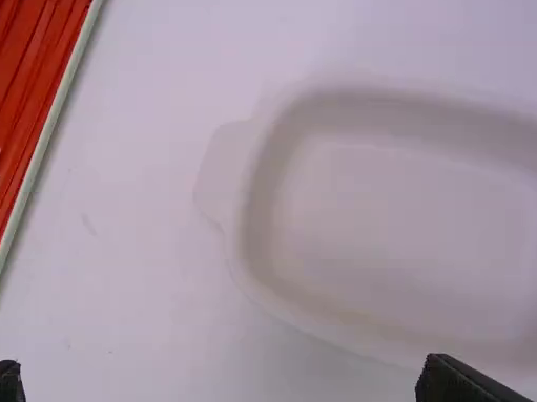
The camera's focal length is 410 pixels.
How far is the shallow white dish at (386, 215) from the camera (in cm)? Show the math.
Physical size: about 14.4 cm
Edges: (367, 354), (392, 89)
Size in the image = sqrt((392 - 367)^2 + (354 - 89)^2) = 266 px
Distance = focal length * physical size / size in the image = 410 * 14.4 / 266 = 22.2 cm
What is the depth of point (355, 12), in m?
0.278
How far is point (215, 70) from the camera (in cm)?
28.9
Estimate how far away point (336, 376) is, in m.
0.236
